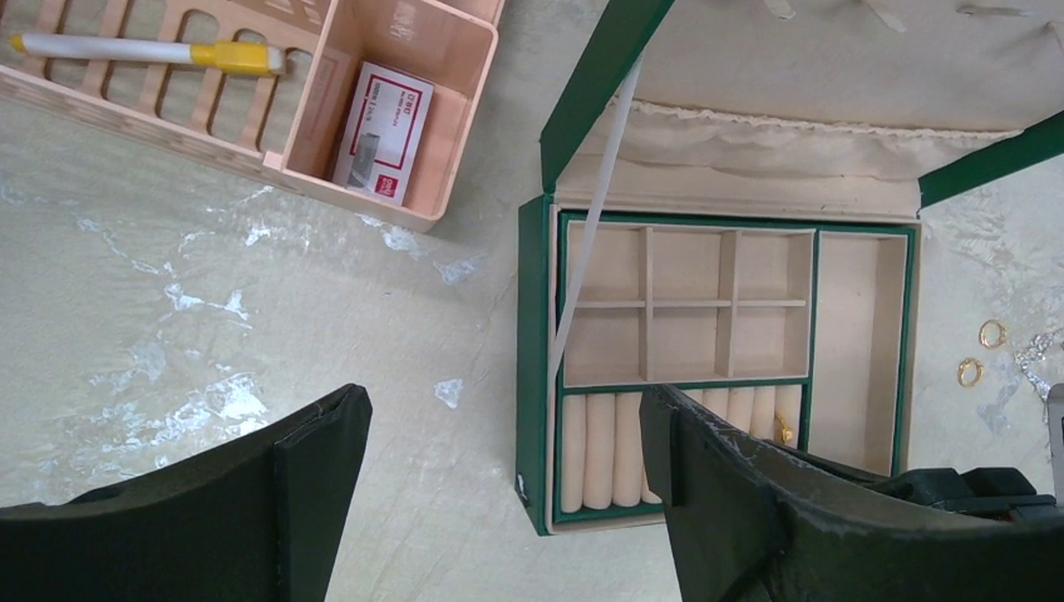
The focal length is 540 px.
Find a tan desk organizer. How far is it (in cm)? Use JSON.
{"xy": [256, 126], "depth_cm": 27.5}
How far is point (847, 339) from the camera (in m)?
0.326
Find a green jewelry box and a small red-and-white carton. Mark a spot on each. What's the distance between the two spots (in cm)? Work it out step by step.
Green jewelry box: at (718, 256), depth ≈ 29.7 cm
Small red-and-white carton: at (393, 97), depth ≈ 27.6 cm
Gap in the image plane ≈ 19.1 cm
Depth gap = 29.7 − 27.6 = 2.1 cm
Total distance = √(gap in the image plane² + depth gap²) = √(19.1² + 2.1²) = 19.2 cm
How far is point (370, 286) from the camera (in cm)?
29.7
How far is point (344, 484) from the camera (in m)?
0.126
